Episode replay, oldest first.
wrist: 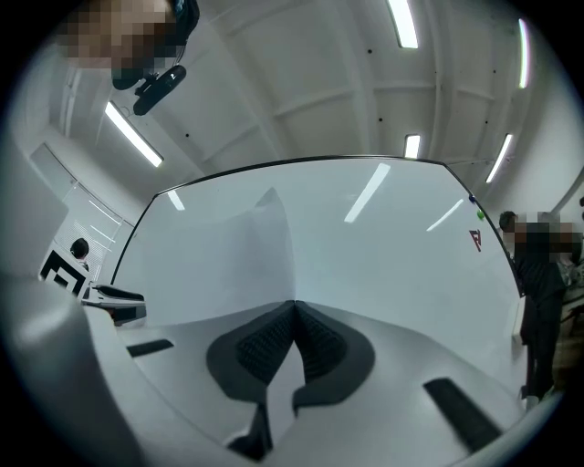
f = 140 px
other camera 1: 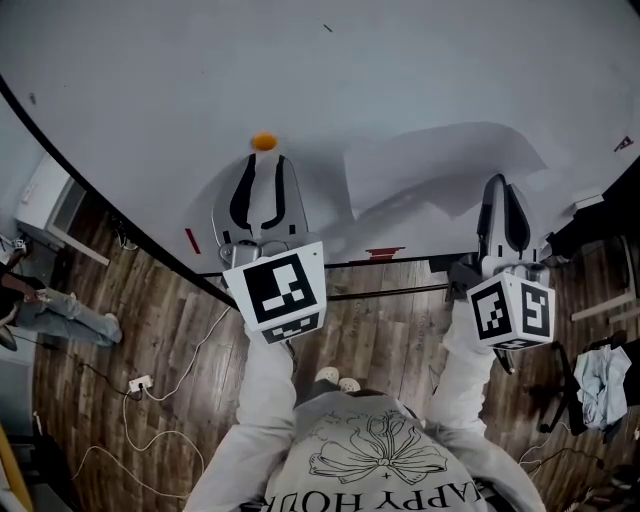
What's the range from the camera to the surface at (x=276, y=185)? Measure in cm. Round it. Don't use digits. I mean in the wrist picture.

thirty-two centimetres

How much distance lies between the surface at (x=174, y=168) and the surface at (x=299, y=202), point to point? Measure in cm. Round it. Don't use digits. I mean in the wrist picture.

three hundred thirty-three centimetres

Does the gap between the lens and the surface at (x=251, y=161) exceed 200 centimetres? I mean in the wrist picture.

yep

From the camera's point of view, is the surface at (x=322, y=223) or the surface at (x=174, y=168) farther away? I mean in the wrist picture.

the surface at (x=174, y=168)

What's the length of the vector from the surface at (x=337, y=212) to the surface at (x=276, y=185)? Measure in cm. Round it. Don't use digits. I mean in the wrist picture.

sixteen centimetres

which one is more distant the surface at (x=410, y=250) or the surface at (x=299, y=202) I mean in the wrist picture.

the surface at (x=299, y=202)

